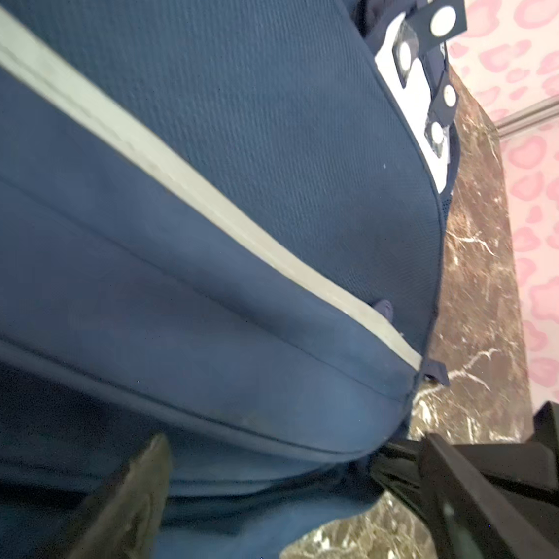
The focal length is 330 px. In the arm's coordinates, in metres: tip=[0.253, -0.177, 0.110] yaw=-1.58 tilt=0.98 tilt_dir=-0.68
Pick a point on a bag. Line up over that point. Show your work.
Bag: at (137, 202)
Spot straight below the gripper: (239, 439)
Offset right in the picture ≈ -0.046 m
Offset up in the picture ≈ 0.061 m
Picture right, in the arm's axes = (cos(yaw), sin(yaw)) = (cos(-1.58), sin(-1.58)) = (-0.009, -1.000)
Picture up, in the arm's axes = (-sin(yaw), cos(yaw)) = (1.000, -0.009)
Move = offset right · picture right + offset up · picture up = -0.046 · (-0.009, -1.000) + 0.061 · (1.000, -0.009) = (0.061, 0.045) m
Goal = tip + move = (0.253, -0.177) + (0.061, 0.045) = (0.314, -0.132) m
Distance to move = √(0.061² + 0.045²) = 0.076 m
Lined up before moving (within 0.02 m)? 0.076 ≥ 0.02, so no
